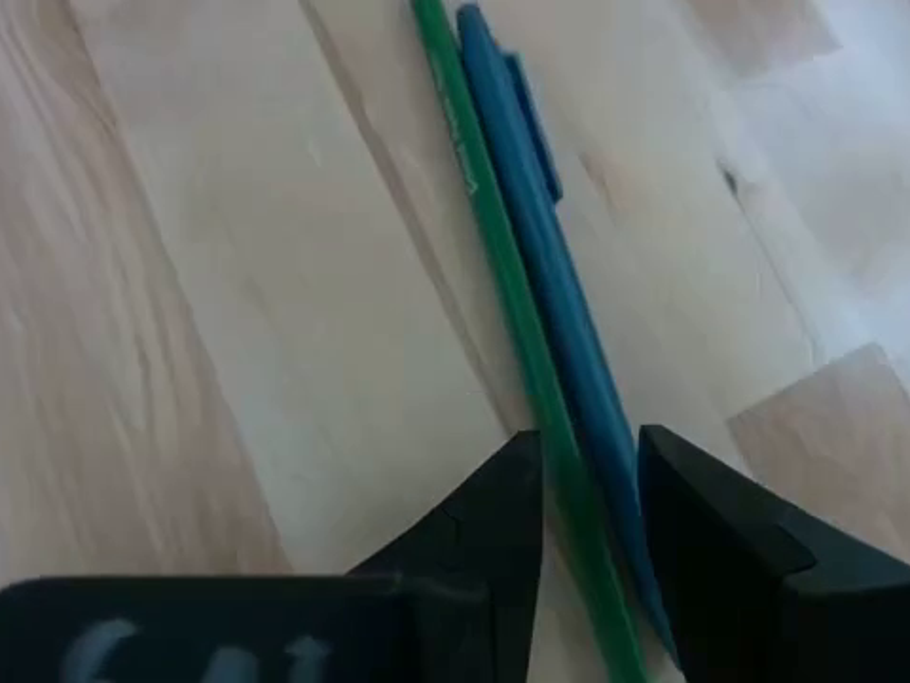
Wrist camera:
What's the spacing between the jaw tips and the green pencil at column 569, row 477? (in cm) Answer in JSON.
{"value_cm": 0.5}
